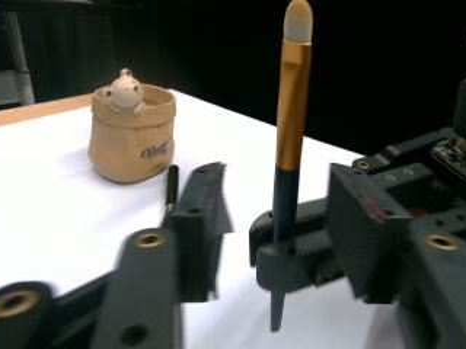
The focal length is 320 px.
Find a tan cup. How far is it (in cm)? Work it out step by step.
Position in the image: (131, 140)
Edges: (91, 131), (171, 134)
Size in the image = sqrt((171 - 91)^2 + (134 - 131)^2) = 80 px
Physical size ≈ 7.3 cm
Distance = focal length * physical size / size in the image = 320 * 7.3 / 80 = 29.2 cm
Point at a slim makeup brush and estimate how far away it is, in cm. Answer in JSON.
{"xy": [299, 15], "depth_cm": 7.9}
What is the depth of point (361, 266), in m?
0.077
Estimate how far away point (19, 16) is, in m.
1.462
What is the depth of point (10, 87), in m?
1.491
